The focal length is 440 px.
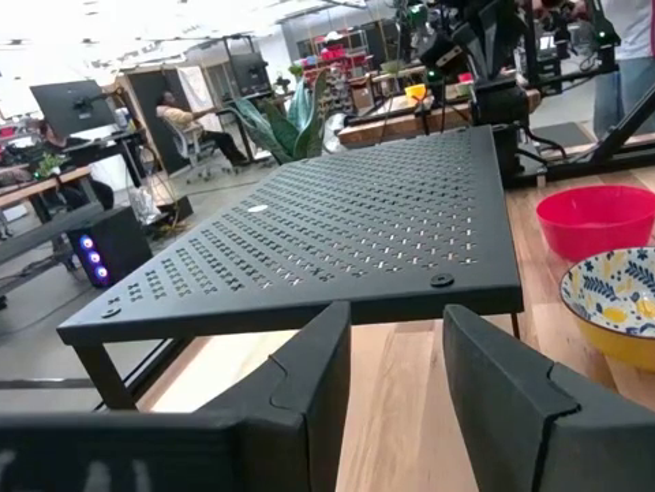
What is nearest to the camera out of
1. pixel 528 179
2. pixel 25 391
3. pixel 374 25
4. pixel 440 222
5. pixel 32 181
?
pixel 440 222

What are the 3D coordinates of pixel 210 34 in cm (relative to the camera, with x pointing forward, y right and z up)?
(431.3, -109.9, 200.6)

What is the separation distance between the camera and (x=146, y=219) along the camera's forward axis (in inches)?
152.19

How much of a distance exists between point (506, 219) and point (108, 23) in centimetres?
499.7

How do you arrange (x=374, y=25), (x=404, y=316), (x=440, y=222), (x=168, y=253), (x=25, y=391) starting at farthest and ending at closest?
(x=374, y=25), (x=25, y=391), (x=168, y=253), (x=440, y=222), (x=404, y=316)

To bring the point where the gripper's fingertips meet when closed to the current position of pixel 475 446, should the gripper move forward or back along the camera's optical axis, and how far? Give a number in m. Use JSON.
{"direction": "back", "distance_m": 0.025}

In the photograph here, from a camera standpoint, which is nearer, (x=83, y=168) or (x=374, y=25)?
(x=83, y=168)

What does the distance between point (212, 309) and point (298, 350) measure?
139 millimetres

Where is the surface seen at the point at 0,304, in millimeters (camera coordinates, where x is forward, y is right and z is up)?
(3930, -2739, -491)

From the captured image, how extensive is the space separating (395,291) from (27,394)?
9.668 ft

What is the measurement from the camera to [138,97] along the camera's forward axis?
424.0 centimetres

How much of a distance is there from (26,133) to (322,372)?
14.471 ft

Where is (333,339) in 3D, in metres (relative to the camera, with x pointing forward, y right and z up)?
(0.083, 0.001, -0.018)

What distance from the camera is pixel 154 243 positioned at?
3.754m

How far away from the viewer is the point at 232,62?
4288 millimetres

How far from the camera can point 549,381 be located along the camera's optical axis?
65mm

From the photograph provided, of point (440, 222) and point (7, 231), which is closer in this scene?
point (440, 222)

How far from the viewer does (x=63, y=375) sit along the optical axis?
2582mm

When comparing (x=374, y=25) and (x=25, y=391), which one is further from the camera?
(x=374, y=25)

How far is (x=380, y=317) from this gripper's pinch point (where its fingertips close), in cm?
7.1

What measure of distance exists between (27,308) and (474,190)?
4292 mm

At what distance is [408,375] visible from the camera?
14.09 inches

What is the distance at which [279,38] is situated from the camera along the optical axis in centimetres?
429.7

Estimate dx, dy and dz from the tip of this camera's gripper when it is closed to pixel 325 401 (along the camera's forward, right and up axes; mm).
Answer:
(-40, -20, -4)

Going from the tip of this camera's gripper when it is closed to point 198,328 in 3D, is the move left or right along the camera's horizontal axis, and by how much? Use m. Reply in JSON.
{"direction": "left", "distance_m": 0.078}

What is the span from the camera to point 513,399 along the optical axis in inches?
2.62

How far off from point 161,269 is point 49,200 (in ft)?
13.088
